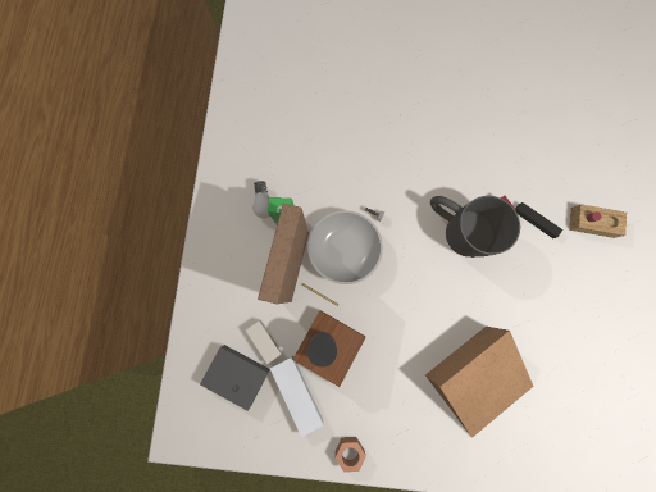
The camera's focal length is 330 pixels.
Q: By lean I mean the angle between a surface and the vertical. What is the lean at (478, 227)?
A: 90 deg.
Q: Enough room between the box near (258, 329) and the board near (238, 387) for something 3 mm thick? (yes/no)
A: Yes.
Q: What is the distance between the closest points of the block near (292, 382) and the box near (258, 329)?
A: 6 mm.
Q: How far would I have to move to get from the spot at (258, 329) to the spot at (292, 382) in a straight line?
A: 77 mm.
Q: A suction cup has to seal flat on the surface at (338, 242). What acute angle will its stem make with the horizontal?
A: 90 deg.
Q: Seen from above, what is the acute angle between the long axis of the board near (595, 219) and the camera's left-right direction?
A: 10 deg.
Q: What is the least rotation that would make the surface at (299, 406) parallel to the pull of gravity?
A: 90 deg.
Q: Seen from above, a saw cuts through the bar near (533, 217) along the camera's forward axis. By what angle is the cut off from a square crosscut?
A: 37 deg.
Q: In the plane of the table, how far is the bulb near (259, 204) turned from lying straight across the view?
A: 80 deg.
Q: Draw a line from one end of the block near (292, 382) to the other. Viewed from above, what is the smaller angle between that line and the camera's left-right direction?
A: 63 deg.
